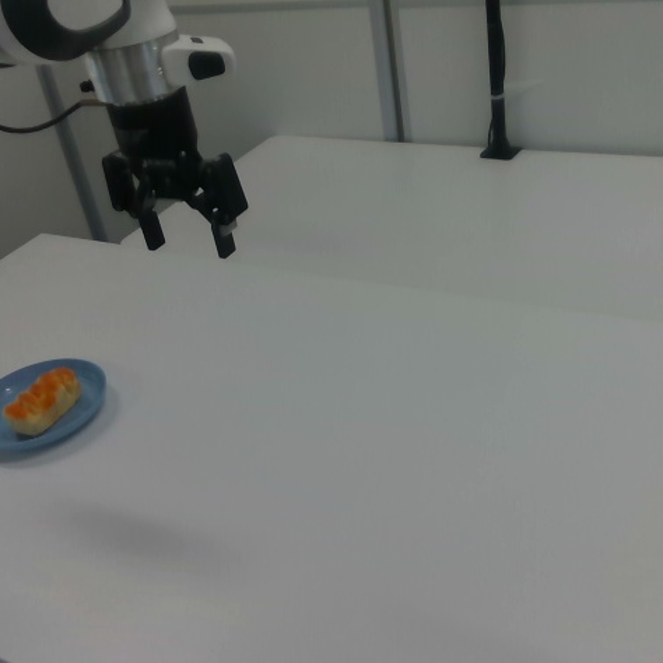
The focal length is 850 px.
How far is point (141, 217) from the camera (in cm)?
87.6
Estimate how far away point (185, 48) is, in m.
0.755
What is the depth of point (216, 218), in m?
0.824
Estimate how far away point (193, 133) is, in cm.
80.7
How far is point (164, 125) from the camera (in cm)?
77.6
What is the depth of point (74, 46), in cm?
66.7
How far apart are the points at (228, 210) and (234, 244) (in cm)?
4.9
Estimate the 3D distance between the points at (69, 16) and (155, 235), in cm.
28.1
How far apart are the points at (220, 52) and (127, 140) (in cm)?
11.8
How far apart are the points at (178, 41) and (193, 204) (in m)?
0.150
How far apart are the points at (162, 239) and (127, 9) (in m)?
0.264
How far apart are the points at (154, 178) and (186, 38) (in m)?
0.137
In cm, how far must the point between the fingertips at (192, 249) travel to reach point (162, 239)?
4.4
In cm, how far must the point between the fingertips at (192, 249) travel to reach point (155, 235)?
4.5
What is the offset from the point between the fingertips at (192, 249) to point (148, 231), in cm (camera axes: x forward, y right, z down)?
0.1, -4.5, -1.9
